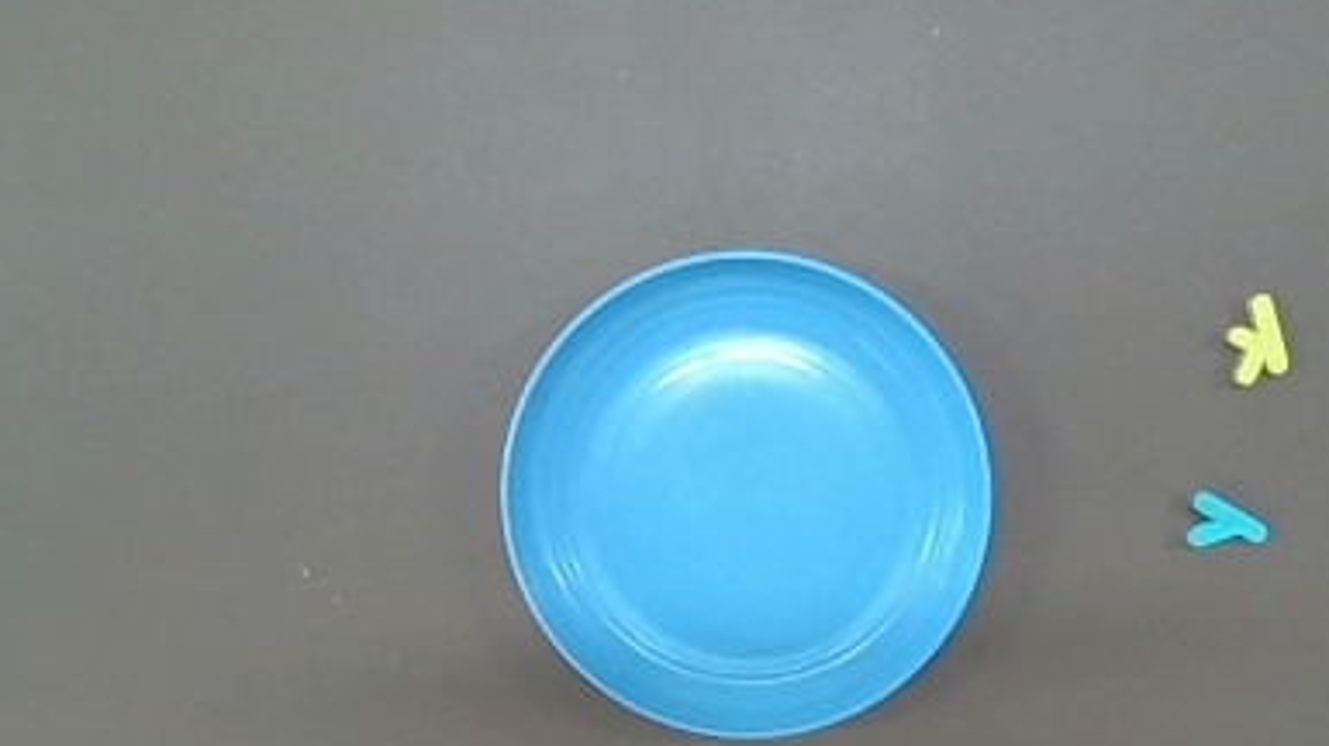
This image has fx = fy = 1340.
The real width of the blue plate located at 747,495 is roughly 20 cm.
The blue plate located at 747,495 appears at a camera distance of 56 cm.
